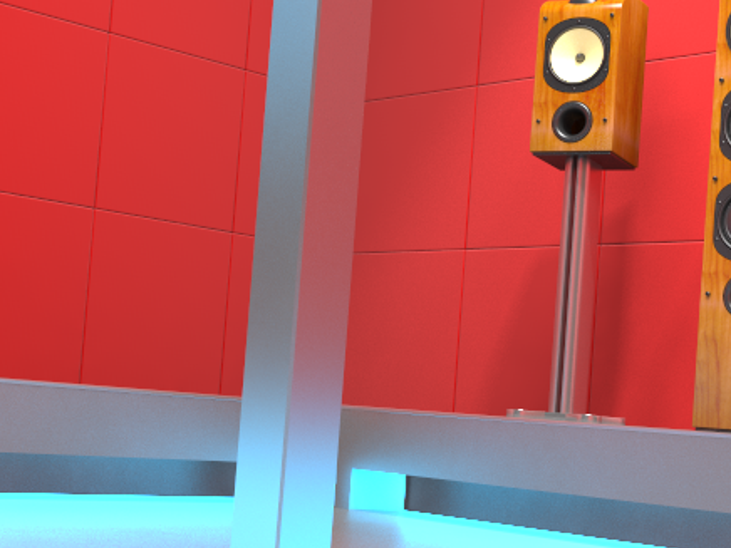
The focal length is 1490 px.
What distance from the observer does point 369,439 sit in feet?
11.7

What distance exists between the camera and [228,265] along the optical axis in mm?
4501

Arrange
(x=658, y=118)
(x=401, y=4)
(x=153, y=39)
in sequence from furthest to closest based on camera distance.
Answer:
(x=401, y=4) > (x=153, y=39) > (x=658, y=118)

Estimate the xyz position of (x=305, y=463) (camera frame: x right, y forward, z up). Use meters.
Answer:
(-0.02, 0.49, -0.06)

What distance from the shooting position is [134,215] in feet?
14.0

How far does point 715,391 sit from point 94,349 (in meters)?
1.80

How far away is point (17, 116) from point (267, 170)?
363 centimetres

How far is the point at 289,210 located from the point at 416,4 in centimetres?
436

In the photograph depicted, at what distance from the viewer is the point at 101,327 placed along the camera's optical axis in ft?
13.7

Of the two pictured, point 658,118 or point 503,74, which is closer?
point 658,118

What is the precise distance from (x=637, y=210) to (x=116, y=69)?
1.51 m

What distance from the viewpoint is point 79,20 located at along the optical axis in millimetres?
4144

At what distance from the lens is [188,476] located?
3.63 m

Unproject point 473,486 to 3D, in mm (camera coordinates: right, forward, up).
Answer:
(261, 3585, -516)

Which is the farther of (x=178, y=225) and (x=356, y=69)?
(x=178, y=225)

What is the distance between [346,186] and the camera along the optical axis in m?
0.51

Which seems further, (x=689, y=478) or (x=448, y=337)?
(x=448, y=337)

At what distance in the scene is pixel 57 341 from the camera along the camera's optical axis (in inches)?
160

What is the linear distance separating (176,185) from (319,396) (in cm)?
392

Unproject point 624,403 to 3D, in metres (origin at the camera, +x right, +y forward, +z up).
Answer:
(0.70, 4.01, -0.35)

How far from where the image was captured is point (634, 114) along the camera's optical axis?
3.67m

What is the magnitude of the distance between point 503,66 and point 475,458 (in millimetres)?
1552

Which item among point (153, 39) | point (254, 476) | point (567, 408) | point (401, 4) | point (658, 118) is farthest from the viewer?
point (401, 4)
